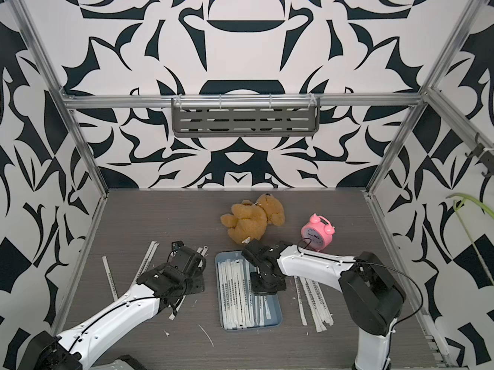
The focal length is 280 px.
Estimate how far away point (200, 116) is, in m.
0.957
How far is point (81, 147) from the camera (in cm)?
107.0
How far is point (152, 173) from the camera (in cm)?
120.8
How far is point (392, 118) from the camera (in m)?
1.030
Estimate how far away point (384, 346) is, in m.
0.574
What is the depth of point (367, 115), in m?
1.016
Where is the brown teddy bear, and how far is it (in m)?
(247, 222), 0.973 m
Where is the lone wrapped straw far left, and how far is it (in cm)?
(105, 262), 99.9 cm
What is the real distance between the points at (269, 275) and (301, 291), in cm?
28.6
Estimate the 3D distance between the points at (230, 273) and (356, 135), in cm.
70.8
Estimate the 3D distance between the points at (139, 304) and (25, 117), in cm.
65.6
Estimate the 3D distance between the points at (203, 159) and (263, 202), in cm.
31.3
